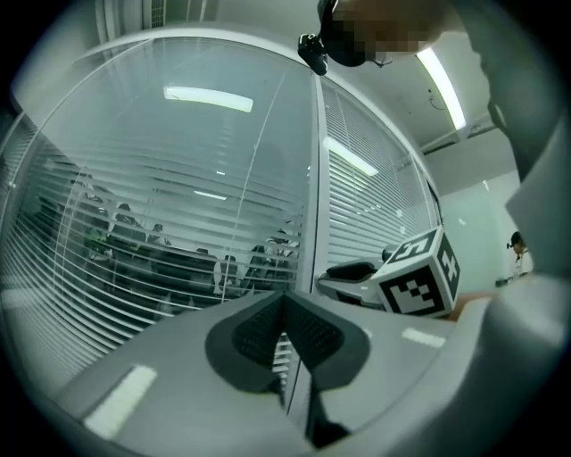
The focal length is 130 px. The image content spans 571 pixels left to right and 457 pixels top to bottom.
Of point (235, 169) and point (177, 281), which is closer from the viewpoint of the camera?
point (177, 281)

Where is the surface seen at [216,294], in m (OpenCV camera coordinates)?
(-0.113, 0.112, 0.193)

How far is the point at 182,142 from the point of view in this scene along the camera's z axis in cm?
20.8

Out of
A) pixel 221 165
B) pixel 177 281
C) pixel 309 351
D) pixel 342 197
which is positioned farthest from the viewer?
pixel 342 197

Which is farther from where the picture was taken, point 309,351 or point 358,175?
point 358,175

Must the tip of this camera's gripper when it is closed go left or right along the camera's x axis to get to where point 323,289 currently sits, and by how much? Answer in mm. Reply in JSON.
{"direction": "right", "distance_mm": 53}

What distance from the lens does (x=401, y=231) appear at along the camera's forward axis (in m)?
0.451

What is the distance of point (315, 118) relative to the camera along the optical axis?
1.253ft

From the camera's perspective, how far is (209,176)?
0.224 m

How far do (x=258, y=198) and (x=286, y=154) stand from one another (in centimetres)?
14.3

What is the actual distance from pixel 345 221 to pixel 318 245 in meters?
0.121

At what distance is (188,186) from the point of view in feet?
0.672

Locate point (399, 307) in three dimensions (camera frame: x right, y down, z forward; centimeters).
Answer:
(10.6, 7.5, 9.2)

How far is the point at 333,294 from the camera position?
183mm

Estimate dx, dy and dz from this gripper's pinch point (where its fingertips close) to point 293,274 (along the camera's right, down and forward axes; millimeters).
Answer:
(9, 40, 146)

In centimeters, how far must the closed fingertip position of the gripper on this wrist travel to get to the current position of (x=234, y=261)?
14.3

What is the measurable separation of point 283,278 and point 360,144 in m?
0.586

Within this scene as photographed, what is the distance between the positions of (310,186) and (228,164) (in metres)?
0.187

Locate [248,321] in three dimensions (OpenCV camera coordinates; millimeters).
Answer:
(-19, 50, 61)

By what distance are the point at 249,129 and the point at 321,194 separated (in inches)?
9.18

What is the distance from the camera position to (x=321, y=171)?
12.38 inches

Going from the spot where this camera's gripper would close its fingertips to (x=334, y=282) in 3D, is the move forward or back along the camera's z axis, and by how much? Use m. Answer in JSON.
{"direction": "forward", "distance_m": 0.078}

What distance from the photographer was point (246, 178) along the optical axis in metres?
0.255

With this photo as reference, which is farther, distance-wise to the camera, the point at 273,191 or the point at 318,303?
the point at 273,191

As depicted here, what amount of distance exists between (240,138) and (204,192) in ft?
0.498

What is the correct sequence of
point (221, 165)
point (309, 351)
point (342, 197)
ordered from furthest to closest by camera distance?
point (342, 197)
point (221, 165)
point (309, 351)

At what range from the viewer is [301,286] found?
253 millimetres
